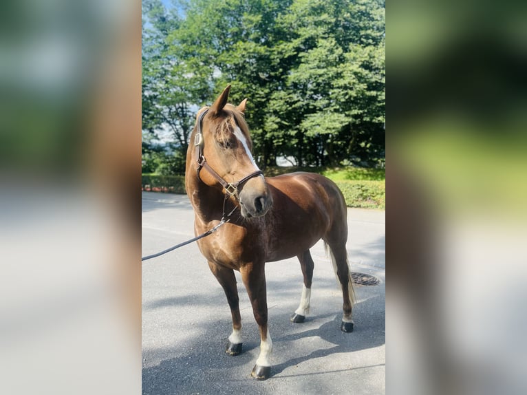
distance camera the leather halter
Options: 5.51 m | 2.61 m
2.61 m
